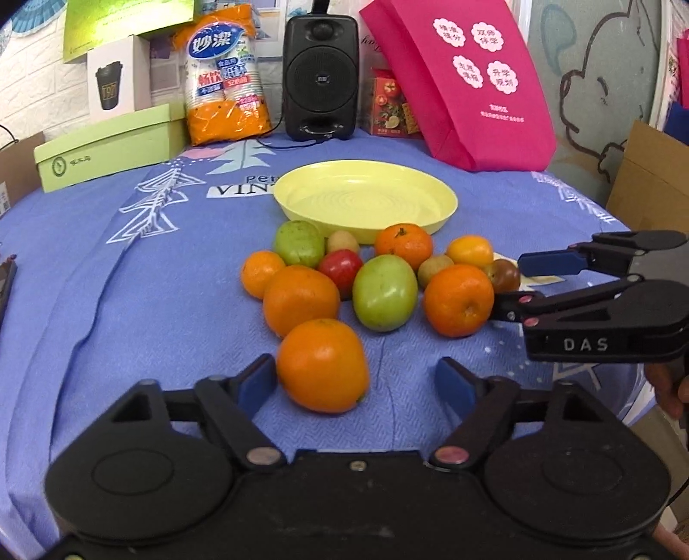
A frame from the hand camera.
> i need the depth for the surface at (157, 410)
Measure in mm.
71 millimetres
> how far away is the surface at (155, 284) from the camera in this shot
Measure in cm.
20.1 centimetres
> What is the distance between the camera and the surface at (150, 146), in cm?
39.1 centimetres
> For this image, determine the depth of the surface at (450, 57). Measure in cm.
43.6 centimetres
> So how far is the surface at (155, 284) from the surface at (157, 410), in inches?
6.4 inches
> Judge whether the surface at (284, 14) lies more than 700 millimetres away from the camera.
no
